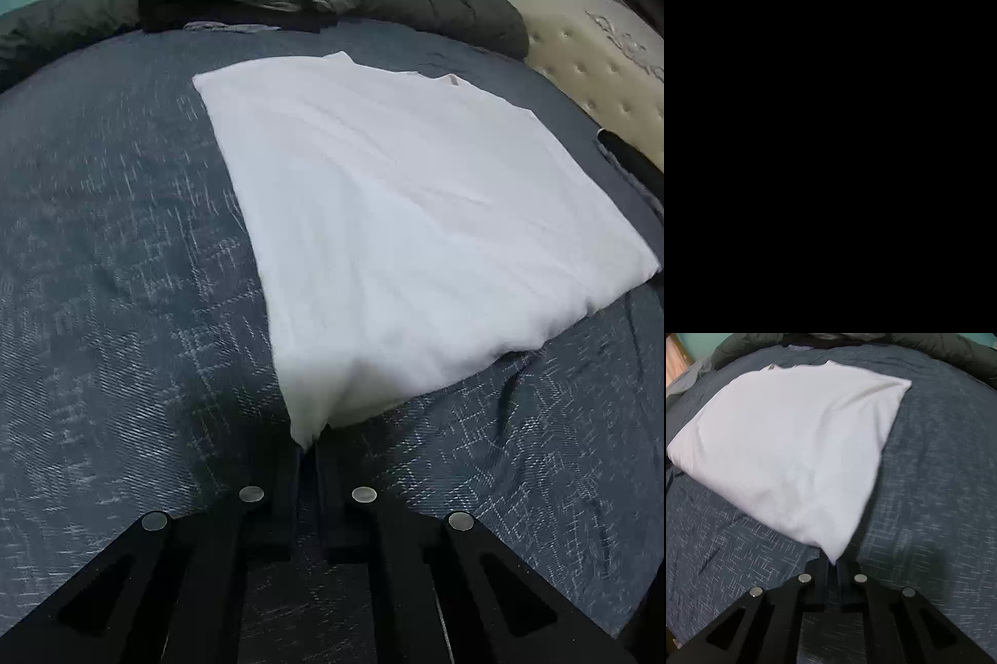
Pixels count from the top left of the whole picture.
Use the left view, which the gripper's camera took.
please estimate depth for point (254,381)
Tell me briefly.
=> I'd estimate 5 in.
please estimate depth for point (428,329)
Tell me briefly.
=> I'd estimate 5 in.
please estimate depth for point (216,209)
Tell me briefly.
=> I'd estimate 6 in.
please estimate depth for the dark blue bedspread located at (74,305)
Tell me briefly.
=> I'd estimate 4 in.
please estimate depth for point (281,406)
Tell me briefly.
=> I'd estimate 5 in.
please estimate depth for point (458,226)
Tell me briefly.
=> I'd estimate 7 in.
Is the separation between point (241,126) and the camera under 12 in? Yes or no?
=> yes
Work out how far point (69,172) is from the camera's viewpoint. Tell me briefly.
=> I'd estimate 6 in.
